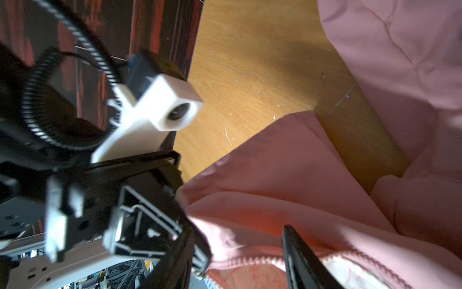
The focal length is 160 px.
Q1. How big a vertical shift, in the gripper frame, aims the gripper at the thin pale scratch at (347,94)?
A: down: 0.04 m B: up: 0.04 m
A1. B

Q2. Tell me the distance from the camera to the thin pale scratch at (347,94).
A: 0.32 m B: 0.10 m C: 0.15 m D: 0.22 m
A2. D

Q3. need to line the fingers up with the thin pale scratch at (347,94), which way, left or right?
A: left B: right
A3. B

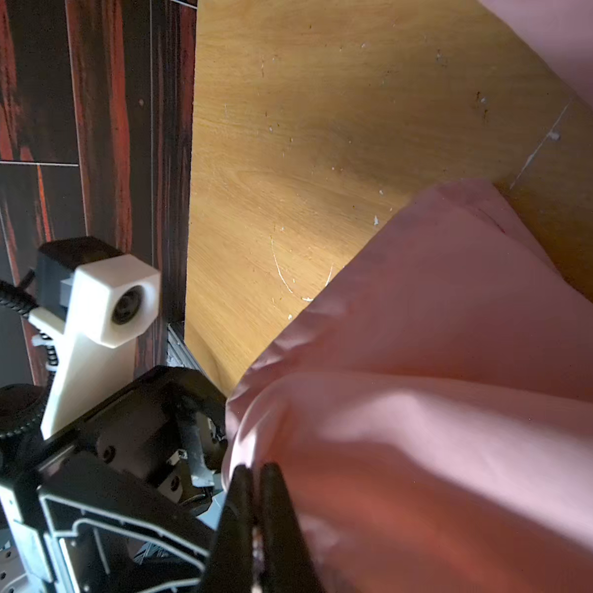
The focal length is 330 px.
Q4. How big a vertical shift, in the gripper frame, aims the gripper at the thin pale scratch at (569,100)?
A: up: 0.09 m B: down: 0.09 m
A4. A

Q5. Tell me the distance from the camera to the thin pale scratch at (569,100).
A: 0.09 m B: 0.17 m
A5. B

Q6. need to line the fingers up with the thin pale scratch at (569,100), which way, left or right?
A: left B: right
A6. B

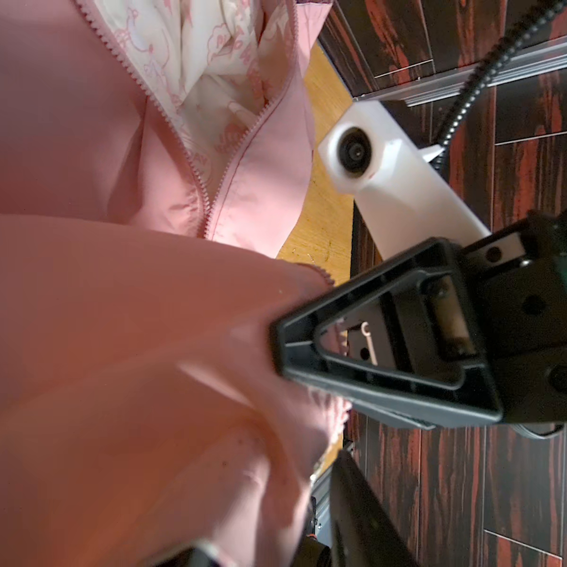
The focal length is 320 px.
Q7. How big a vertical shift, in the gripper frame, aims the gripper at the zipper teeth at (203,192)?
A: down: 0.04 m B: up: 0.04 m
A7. B

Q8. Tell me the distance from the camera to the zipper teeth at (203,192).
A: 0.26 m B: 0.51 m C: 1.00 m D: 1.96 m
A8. A

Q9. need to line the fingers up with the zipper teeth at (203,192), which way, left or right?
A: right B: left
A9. B

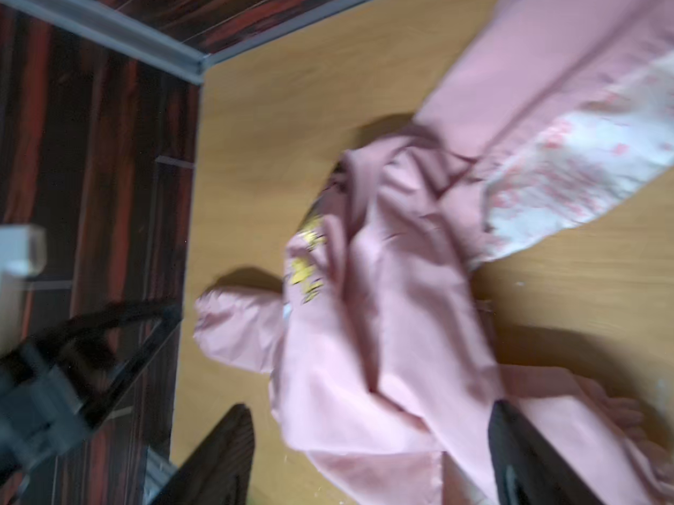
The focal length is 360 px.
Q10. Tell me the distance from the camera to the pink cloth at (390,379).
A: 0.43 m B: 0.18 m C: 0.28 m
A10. C

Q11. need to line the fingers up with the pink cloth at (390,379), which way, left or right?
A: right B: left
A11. A

